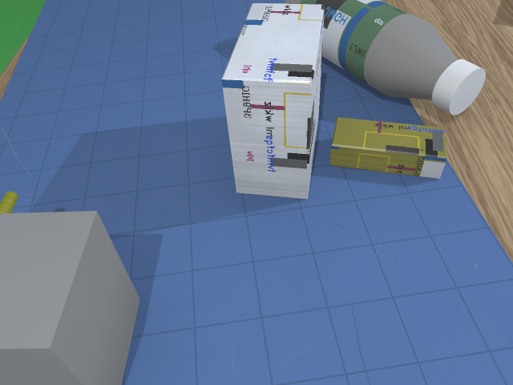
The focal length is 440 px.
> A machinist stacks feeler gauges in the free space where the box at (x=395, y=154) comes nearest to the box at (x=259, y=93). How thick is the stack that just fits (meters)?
0.010 metres
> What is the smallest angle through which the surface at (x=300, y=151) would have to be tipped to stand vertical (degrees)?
0 degrees
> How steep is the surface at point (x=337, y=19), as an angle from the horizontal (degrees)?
50 degrees
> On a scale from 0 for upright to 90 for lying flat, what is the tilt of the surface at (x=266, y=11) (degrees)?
90 degrees
